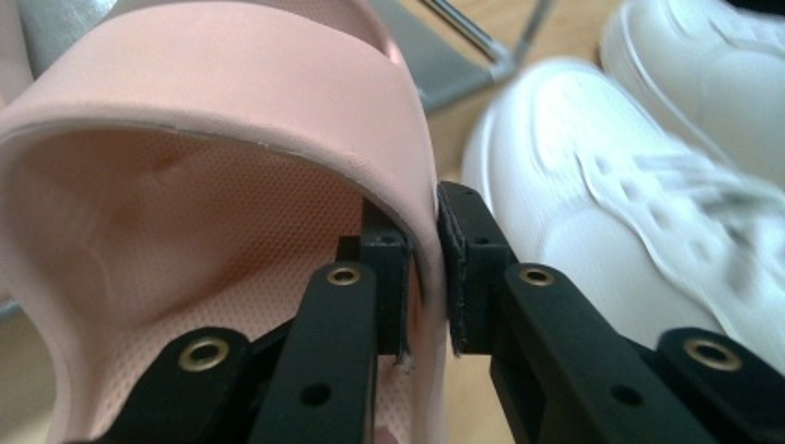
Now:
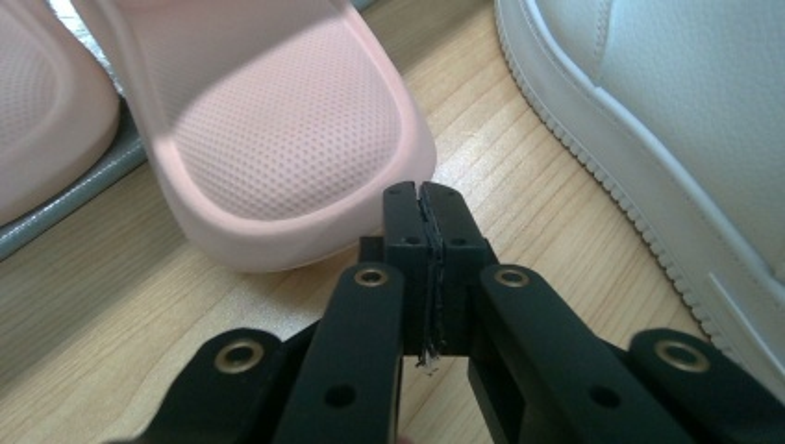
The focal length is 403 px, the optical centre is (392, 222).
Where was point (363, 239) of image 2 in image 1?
on the gripper
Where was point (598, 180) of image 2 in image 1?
hidden
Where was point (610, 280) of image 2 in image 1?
out of view
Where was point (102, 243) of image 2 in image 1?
[18, 360]
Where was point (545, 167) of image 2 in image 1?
hidden
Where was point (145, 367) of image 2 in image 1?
out of view
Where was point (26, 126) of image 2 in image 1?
out of view
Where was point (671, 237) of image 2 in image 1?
out of view
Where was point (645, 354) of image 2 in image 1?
on the gripper
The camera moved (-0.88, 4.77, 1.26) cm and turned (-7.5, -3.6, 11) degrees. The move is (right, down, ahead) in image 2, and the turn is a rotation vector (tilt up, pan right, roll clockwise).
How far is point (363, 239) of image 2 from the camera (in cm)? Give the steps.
Match in image 1: it moves with the camera, so can't triangulate
Depth by eye ≈ 9.3 cm
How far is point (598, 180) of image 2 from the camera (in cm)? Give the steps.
Match in image 1: hidden, so can't triangulate
Depth by eye ≈ 16.7 cm
